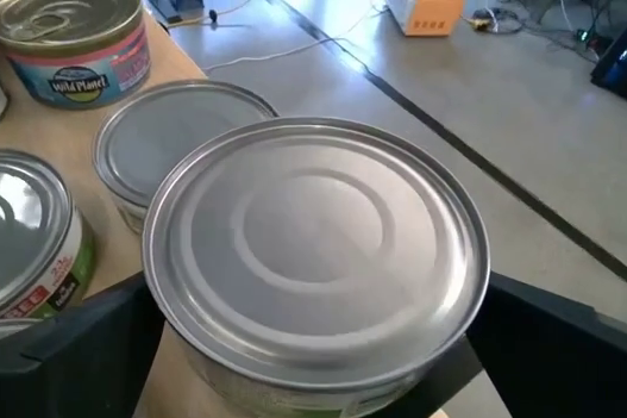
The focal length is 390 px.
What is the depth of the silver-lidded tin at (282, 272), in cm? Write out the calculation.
True size ≈ 8.0 cm
Opposite edges: (145, 272), (488, 272)
Size in the image = 488 − 145 = 343 px
Depth = focal length × true size ÷ size in the image = 390 × 8.0 ÷ 343 = 9.1 cm
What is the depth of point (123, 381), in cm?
8.2
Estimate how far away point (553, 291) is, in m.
1.297
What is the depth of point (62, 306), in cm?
15.7
